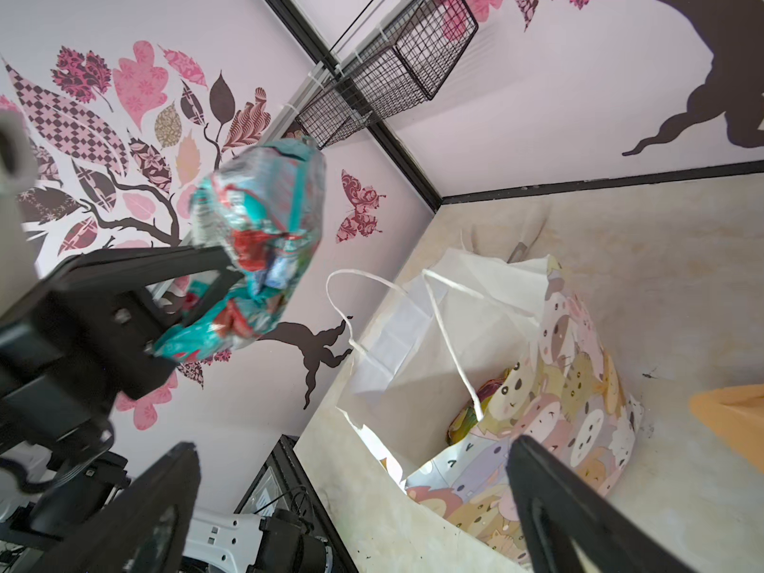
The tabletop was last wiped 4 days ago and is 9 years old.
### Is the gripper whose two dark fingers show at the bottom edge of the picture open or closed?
It is open, with its two fingers spread apart.

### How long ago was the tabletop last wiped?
4 days ago

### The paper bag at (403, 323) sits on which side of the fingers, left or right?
Right

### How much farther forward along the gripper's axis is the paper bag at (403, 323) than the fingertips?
9 inches

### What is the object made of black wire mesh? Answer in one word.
Basket

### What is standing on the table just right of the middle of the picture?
It is a paper gift bag with white handles and cartoon animals on it.

